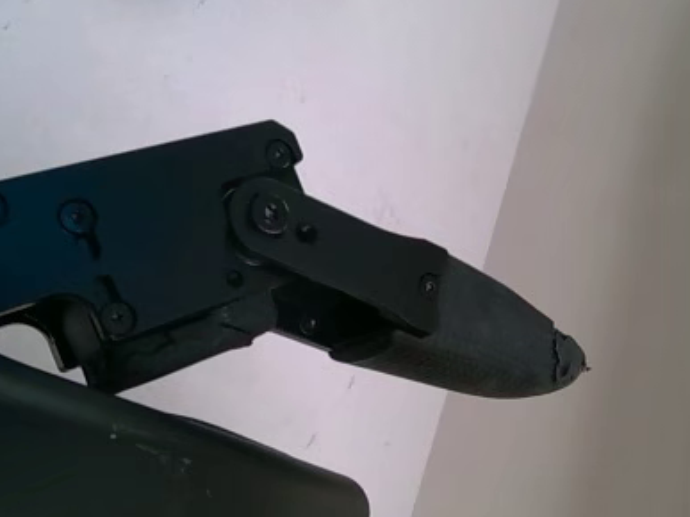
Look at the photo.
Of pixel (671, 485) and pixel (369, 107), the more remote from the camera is pixel (671, 485).
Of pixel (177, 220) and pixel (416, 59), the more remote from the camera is pixel (416, 59).
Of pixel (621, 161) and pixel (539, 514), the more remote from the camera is pixel (621, 161).
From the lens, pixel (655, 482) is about 0.52 metres away.
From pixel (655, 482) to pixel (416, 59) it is 0.35 metres.
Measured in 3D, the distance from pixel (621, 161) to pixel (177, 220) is 0.61 metres.
